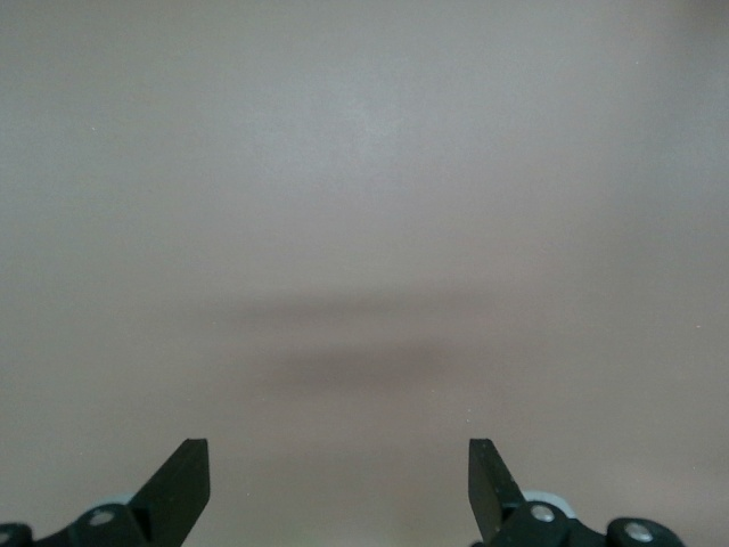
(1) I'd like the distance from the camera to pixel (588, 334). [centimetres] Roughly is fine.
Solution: Estimated at 61 cm.
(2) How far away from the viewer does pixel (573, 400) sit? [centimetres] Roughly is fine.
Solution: Maybe 63 cm.
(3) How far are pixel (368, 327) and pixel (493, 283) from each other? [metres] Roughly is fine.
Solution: I'd say 0.18 m.
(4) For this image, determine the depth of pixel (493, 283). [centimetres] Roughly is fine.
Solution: That's 59 cm.
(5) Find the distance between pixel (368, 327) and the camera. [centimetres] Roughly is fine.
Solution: The camera is 60 cm from pixel (368, 327).
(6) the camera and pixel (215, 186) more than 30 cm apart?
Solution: yep
